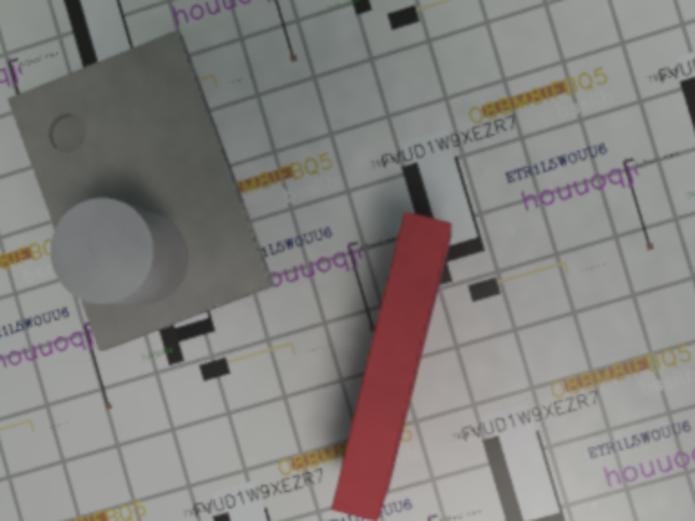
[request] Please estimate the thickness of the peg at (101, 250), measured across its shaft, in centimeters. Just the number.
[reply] 5
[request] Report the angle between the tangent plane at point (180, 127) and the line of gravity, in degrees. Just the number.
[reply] 90
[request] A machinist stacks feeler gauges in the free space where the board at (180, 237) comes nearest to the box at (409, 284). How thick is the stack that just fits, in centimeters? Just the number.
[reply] 7
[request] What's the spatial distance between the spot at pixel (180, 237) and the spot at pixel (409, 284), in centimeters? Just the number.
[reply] 15
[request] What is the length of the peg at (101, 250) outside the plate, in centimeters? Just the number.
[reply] 6
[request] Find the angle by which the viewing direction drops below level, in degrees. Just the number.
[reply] 82
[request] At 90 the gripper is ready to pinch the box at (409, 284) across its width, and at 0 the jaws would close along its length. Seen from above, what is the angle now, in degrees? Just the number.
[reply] 77
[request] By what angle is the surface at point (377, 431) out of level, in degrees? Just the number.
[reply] 0
